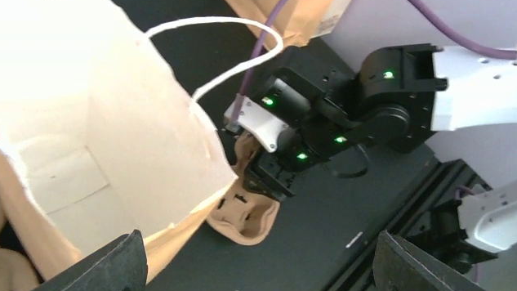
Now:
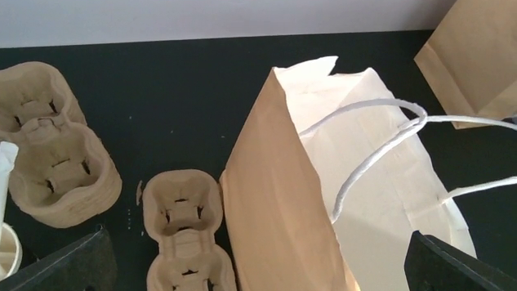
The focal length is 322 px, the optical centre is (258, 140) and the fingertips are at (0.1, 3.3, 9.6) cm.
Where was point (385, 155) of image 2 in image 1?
[135, 81]
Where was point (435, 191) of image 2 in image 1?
[185, 100]
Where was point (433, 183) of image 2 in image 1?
[181, 93]
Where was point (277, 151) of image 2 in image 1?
out of view
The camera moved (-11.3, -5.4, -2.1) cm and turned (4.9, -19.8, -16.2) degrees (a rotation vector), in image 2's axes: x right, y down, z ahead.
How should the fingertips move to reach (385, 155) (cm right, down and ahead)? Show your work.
Match in image 1: (135, 81)
Lens distortion: small
Without the rotation = (135, 81) rotated by (-4.9, 19.8, 16.2) degrees = (267, 97)
Parallax in x = 267 - 385 = -118 px
Pixels from centre = 267 - 258 = 9 px
Depth = (focal length * move right - pixels from centre * move ahead) / parallax = (322 * (-11.3) - 9 * (-2.1)) / (-118) = (-3638.6 - (-18.9)) / (-118) = -3619.7 / (-118) = 30.7 cm
Right of the camera ~ 12.3 cm
Down from the camera ~ 1.4 cm
Offset = (right, down, depth) - fingertips = (12.3, 1.4, 30.7) - (0.1, 3.3, 9.6) = (12.2, -1.9, 21.1) cm
Between the fingers? no
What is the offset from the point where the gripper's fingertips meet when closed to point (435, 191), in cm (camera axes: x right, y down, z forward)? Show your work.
Match in image 1: (185, 100)
Lens distortion: small
Without the rotation = (185, 100) rotated by (-4.9, 19.8, 16.2) degrees = (306, 125)
Parallax in x = 306 - 435 = -129 px
Pixels from centre = 306 - 258 = 48 px
Depth = (focal length * move right - pixels from centre * move ahead) / parallax = (322 * (-11.3) - 48 * (-2.1)) / (-129) = (-3638.6 - (-100.8)) / (-129) = -3537.8 / (-129) = 27.4 cm
Right of the camera ~ 15.3 cm
Down from the camera ~ 4.4 cm
Offset = (right, down, depth) - fingertips = (15.3, 4.4, 27.4) - (0.1, 3.3, 9.6) = (15.2, 1.1, 17.8) cm
Between the fingers? no
